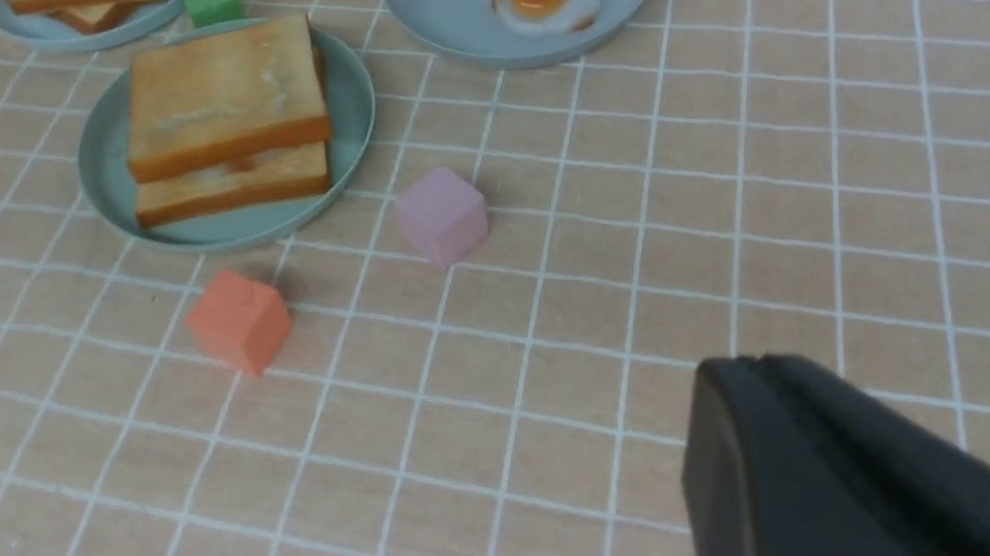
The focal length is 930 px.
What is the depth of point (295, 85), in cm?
54.9
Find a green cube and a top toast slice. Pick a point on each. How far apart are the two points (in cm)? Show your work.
Green cube: pixel (212, 0), depth ≈ 63.3 cm
Top toast slice: pixel (226, 101), depth ≈ 54.9 cm
Offset across the image ≈ 8.1 cm
Depth offset = 63.3 - 54.9 = 8.4 cm
Distance = sqrt(offset across the image^2 + depth offset^2) = sqrt(8.1^2 + 8.4^2) = 11.7 cm
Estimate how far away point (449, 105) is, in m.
0.585
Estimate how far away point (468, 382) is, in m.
0.465
